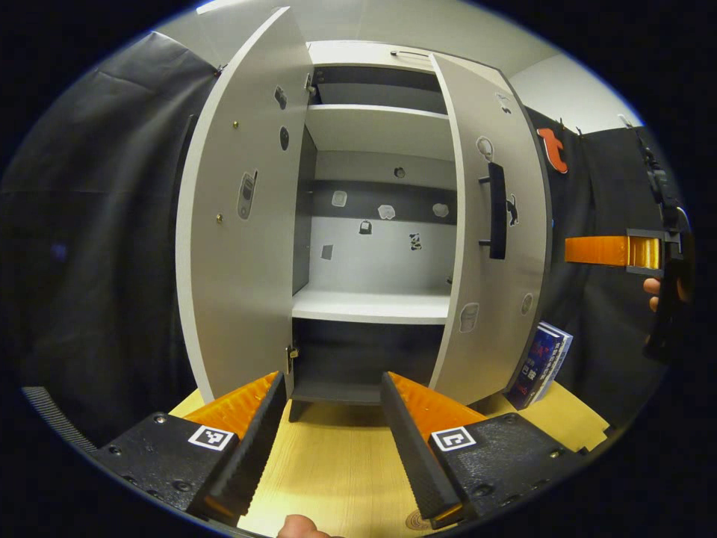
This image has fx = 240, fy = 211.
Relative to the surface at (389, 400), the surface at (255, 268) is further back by 10.0 cm.
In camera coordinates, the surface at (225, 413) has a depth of 7.7 cm.
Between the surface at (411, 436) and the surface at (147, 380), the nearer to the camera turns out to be the surface at (411, 436).
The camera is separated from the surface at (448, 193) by 62.2 cm.
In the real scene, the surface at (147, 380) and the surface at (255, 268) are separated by 72.1 cm, point to point.
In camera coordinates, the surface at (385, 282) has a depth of 65.2 cm.
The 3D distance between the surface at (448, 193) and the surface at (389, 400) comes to 64.9 cm.
